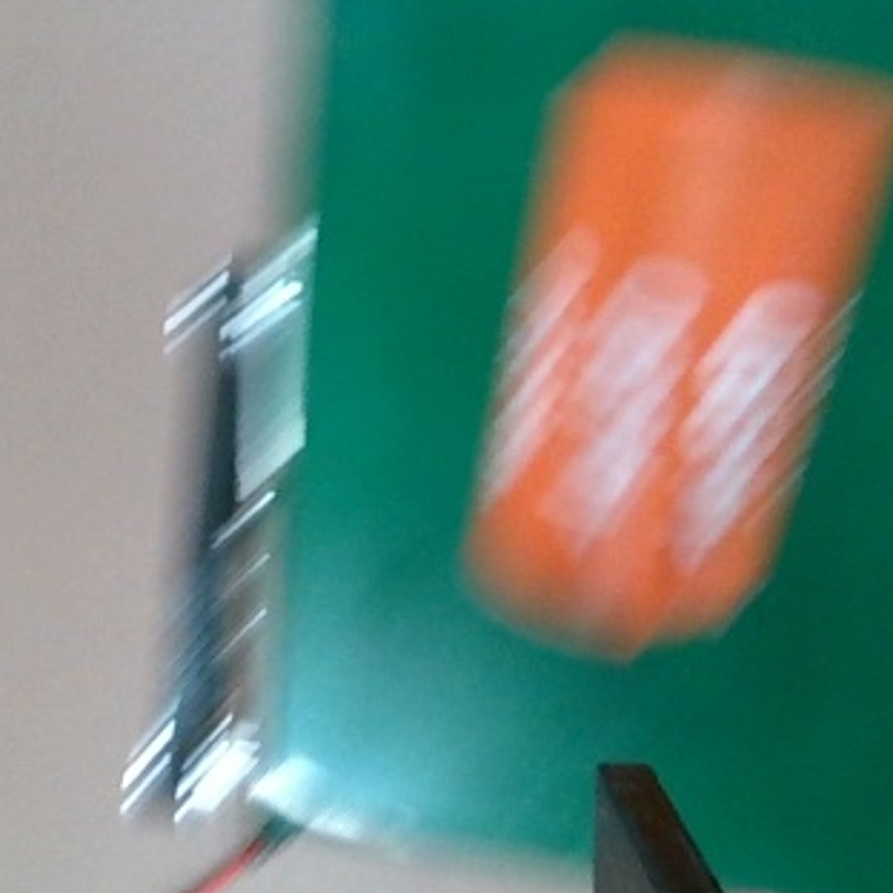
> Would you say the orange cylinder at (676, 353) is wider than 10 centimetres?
no
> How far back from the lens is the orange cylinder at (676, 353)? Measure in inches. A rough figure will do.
roughly 7 inches
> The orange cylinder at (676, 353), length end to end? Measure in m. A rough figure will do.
roughly 0.11 metres
